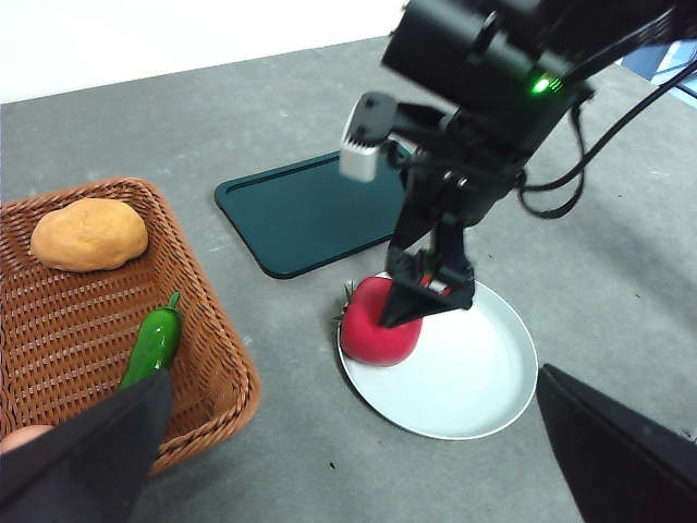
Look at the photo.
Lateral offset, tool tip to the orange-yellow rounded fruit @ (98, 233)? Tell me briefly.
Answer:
It's 0.226 m to the left.
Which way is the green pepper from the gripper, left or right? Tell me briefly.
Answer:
For the green pepper, it's left.
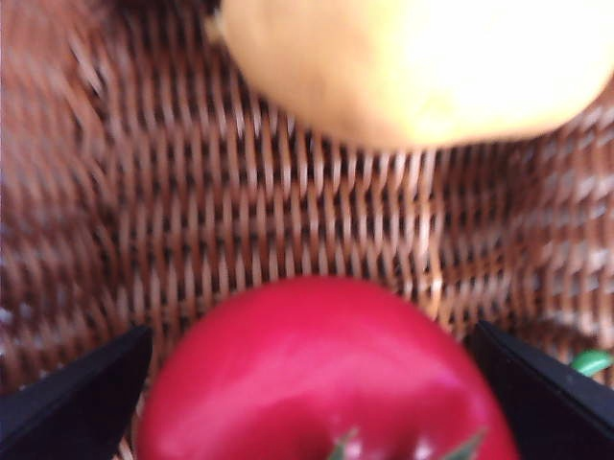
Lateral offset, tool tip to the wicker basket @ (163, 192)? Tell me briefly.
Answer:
It's 0.048 m to the left.
